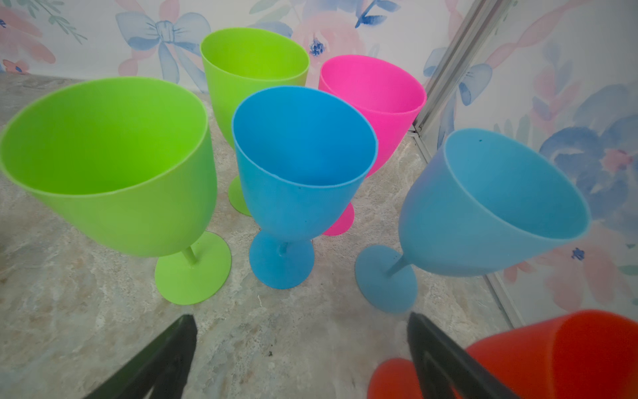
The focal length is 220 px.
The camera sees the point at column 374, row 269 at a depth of 26.3 cm.
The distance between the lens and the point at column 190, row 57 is 39.8 cm.
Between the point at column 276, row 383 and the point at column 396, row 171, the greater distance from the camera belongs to the point at column 396, row 171.
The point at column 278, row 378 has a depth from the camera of 19.6 cm.
